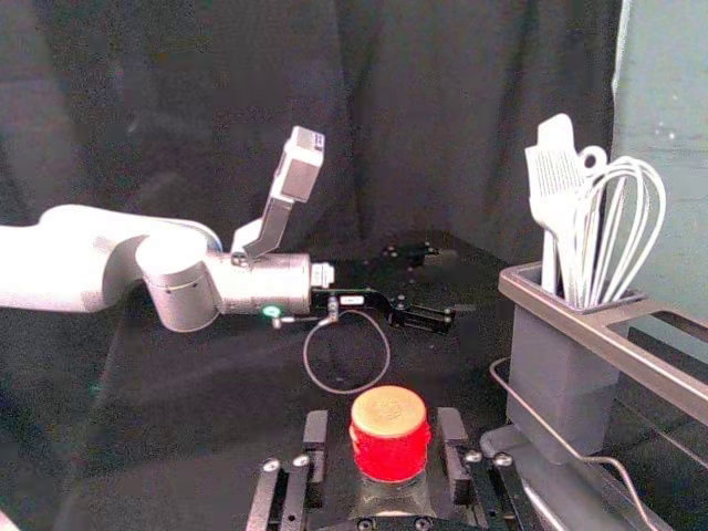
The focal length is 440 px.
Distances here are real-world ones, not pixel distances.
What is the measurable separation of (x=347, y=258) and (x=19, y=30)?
1.958ft

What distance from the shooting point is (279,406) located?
43.1 centimetres

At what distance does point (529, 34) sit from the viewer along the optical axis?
30.25 inches

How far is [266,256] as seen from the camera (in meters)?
0.40

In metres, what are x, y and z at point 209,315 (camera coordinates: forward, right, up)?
(0.411, -0.136, -0.047)

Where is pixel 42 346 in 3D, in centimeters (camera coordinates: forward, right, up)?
(78.3, -56.4, -14.6)

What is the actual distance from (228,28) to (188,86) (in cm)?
10.9

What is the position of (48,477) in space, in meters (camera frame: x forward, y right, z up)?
(0.897, -0.634, -0.439)

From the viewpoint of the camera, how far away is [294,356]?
0.51 metres

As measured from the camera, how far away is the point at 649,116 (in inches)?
29.61

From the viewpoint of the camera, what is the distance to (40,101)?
65.1 cm

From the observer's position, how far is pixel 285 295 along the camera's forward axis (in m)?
0.39

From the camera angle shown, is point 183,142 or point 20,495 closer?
point 183,142

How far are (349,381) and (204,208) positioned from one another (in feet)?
1.52

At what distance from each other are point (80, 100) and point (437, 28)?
591mm

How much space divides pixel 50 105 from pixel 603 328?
0.78m

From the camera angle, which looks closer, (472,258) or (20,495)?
(472,258)

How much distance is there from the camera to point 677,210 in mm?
740

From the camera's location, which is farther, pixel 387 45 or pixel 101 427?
pixel 387 45

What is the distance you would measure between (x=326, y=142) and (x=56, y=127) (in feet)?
1.40

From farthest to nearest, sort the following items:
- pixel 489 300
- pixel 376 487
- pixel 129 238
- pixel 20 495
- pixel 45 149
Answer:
pixel 20 495 → pixel 45 149 → pixel 489 300 → pixel 129 238 → pixel 376 487

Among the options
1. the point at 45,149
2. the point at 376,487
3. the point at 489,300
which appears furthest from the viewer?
the point at 45,149

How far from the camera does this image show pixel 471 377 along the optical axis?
452 millimetres
